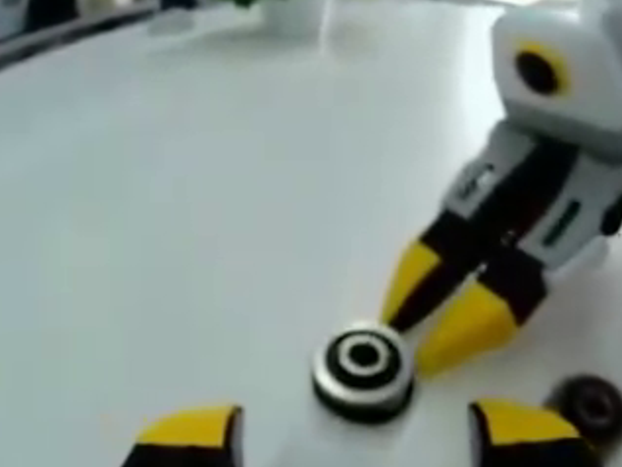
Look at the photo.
(1) Measure the width of the small wheel located at (x=363, y=369) from the image. Roughly is fine.
Solution: 0.04 m.
(2) Tell me the distance from the viewpoint to the small wheel located at (x=363, y=369). Roughly is fine.
Solution: 0.15 m.
